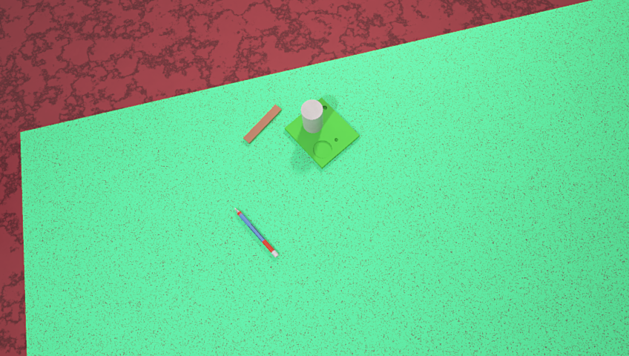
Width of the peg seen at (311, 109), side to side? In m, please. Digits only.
0.041
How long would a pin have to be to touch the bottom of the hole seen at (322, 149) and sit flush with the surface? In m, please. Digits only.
0.003
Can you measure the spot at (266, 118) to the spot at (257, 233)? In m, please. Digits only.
0.238
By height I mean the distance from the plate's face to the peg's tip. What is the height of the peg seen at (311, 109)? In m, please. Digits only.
0.066
